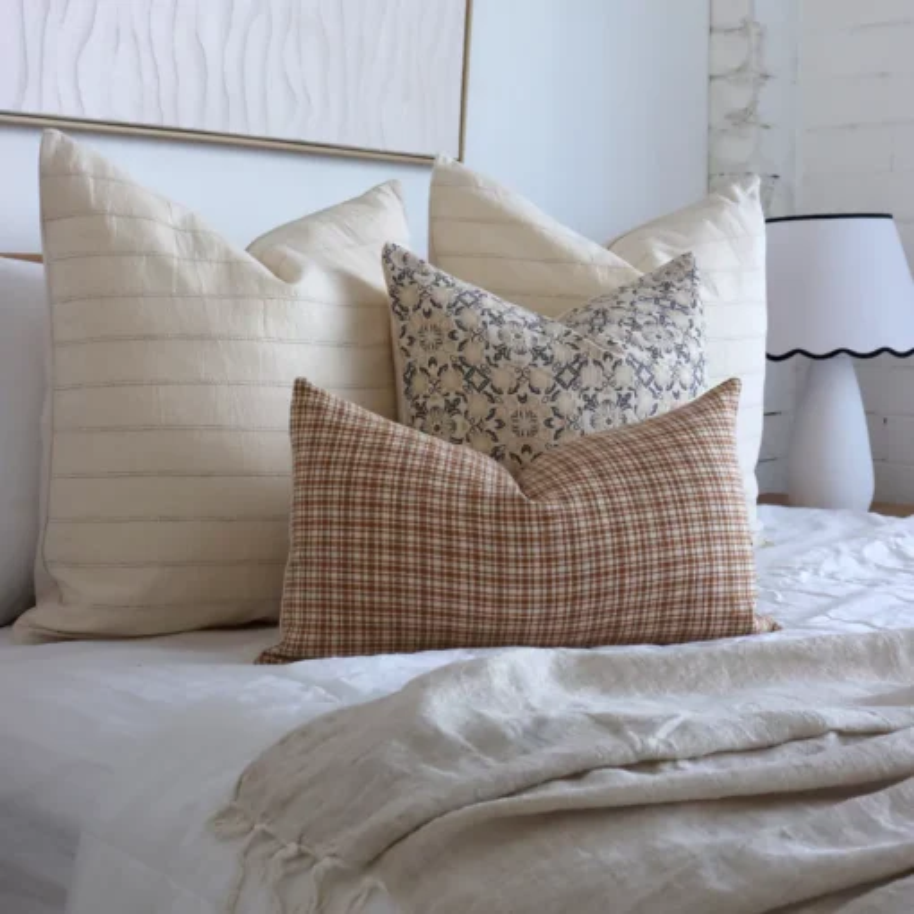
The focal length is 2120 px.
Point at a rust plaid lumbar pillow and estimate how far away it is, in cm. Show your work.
Position in the image: (515, 538)
Edge pixels: (293, 542), (748, 531)
Apparent size = √((748 - 293)² + (542 - 531)²) = 455 px
Real size ≈ 56.4 cm
Depth = focal length · real size / apparent size = 2120 · 56.4 / 455 = 262.8 cm
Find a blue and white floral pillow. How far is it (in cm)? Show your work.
Position in the image: (538, 359)
Edge pixels: (395, 362), (703, 355)
Apparent size = √((703 - 395)² + (362 - 355)²) = 308 px
Real size ≈ 41.7 cm
Depth = focal length · real size / apparent size = 2120 · 41.7 / 308 = 287.0 cm
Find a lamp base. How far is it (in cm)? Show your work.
Position in the image: (830, 441)
Edge pixels: (832, 357), (832, 508)
Apparent size = 508 - 357 = 151 px
Real size ≈ 29.8 cm
Depth = focal length · real size / apparent size = 2120 · 29.8 / 151 = 418.4 cm
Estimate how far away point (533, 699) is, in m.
2.29
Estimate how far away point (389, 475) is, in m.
2.61
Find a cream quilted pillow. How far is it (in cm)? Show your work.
Position in the image: (187, 395)
Edge pixels: (122, 635), (230, 244)
Apparent size = √((230 - 122)² + (635 - 244)²) = 406 px
Real size ≈ 53.0 cm
Depth = focal length · real size / apparent size = 2120 · 53.0 / 406 = 276.7 cm
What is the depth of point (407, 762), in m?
2.10
